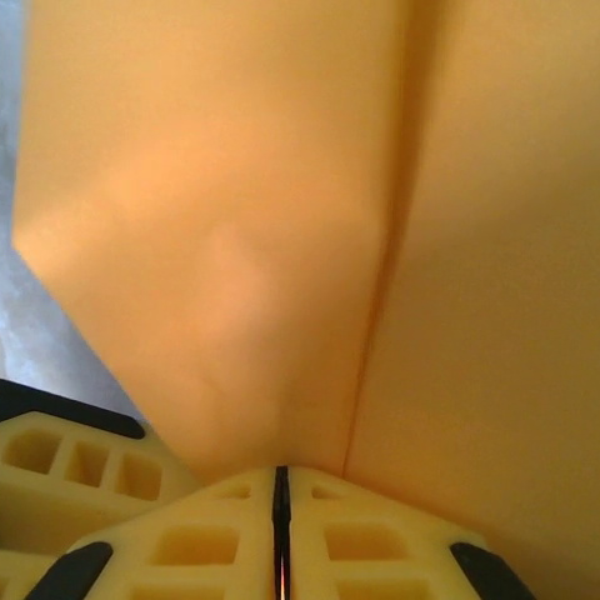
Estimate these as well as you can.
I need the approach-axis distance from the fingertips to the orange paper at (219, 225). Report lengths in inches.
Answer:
0.6 inches
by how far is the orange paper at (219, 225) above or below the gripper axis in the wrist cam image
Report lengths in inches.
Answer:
Up by 1.9 inches
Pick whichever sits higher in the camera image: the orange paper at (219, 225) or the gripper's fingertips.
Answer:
The orange paper at (219, 225)
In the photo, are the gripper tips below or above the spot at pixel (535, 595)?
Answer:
Above
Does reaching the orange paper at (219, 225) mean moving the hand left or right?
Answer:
Left
